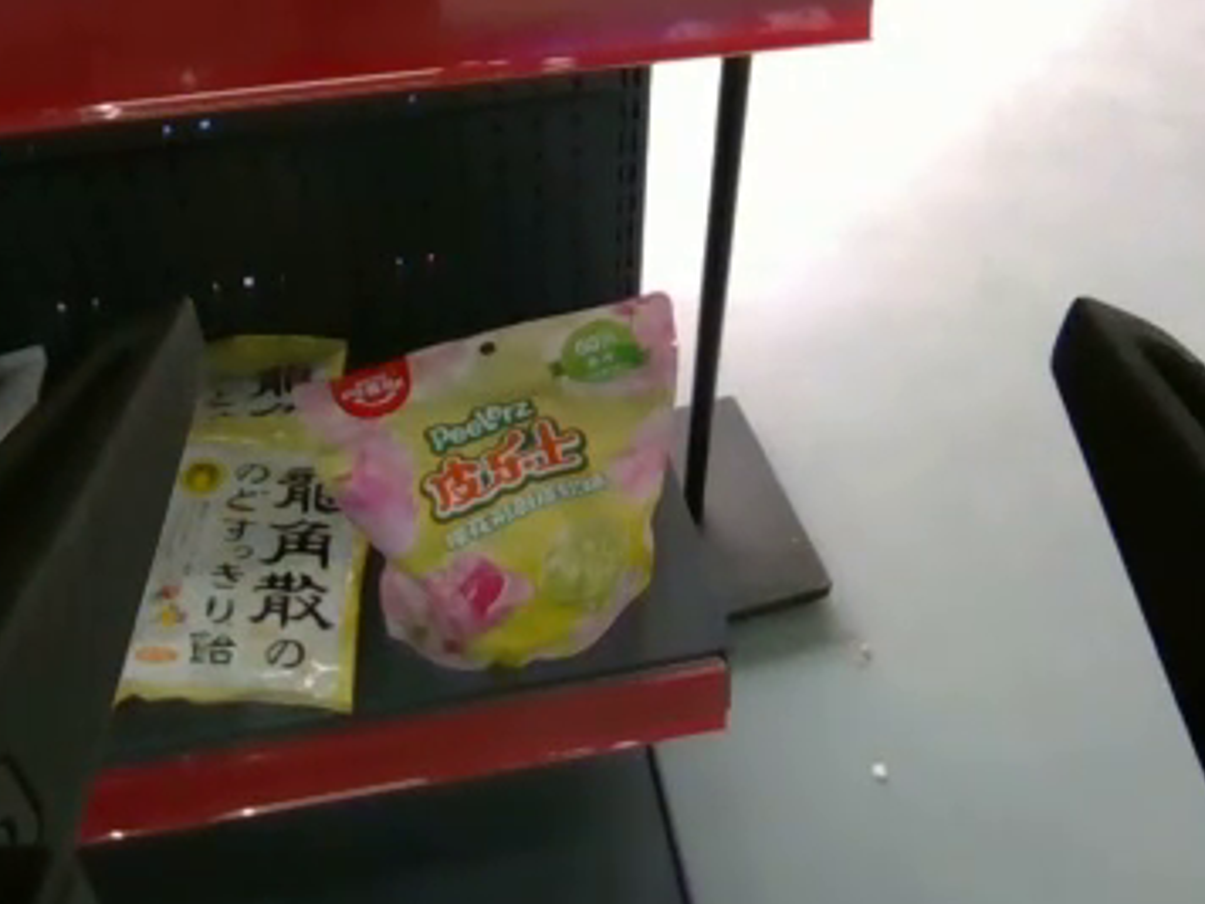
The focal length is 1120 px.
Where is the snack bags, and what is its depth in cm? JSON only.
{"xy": [512, 499], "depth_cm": 54.3}
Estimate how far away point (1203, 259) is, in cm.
147.0
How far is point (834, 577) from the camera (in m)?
1.156
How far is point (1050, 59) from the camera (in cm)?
174.7
